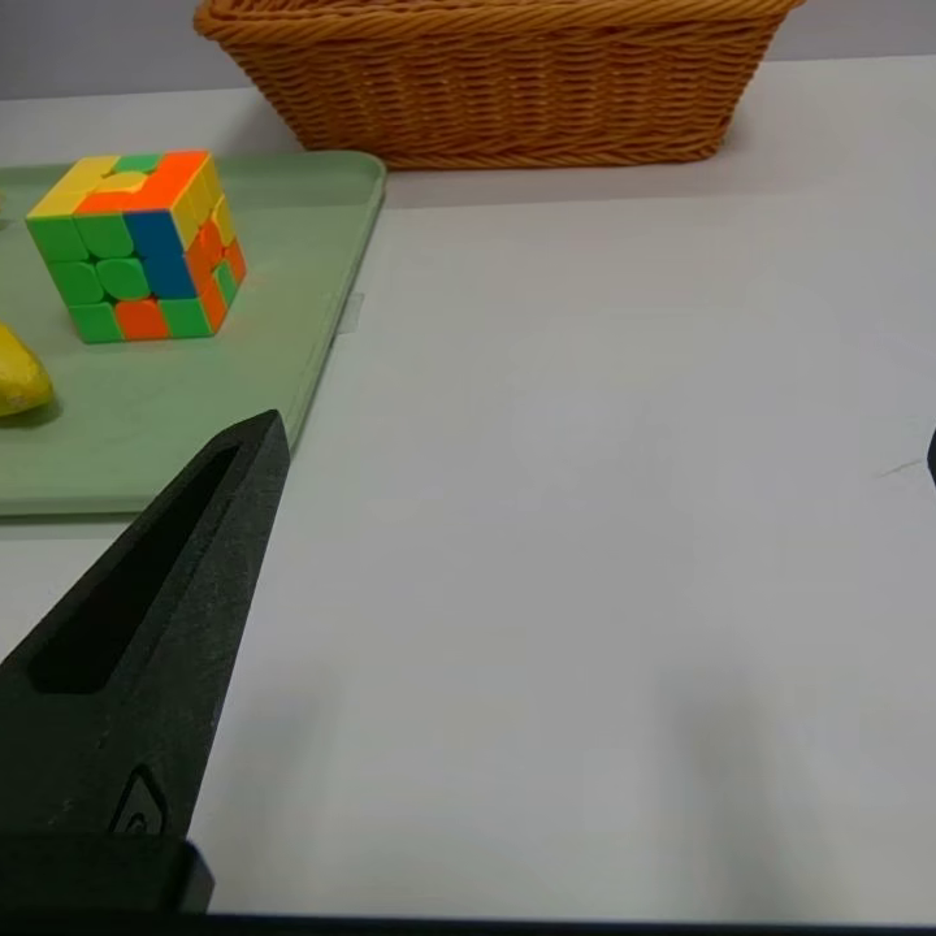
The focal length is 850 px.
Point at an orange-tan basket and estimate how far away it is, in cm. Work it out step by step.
Position in the image: (430, 82)
Edges: (255, 84), (746, 84)
Apparent span = 746 - 255 = 491 px
Physical span ~ 24.3 cm
Depth = focal length * physical span / apparent span = 850 * 24.3 / 491 = 42.1 cm
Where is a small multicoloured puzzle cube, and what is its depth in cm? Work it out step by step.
Position in the image: (130, 222)
Edges: (41, 253), (238, 240)
Apparent span = sqrt((238 - 41)**2 + (253 - 240)**2) = 197 px
Physical span ~ 7.5 cm
Depth = focal length * physical span / apparent span = 850 * 7.5 / 197 = 32.4 cm
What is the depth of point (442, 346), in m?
0.328
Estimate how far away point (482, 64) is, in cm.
40.1
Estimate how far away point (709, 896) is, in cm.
17.3
